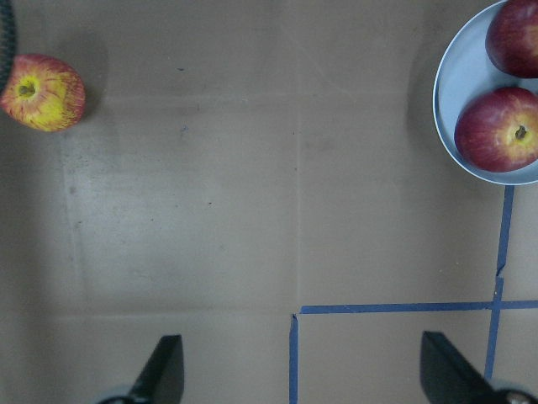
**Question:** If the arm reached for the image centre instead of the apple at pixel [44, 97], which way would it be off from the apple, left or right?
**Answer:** Right.

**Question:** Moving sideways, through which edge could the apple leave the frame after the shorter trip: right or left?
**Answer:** Left.

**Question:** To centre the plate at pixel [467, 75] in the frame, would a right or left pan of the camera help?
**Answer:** Right.

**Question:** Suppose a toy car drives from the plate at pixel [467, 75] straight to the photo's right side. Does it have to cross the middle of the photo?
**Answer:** No.

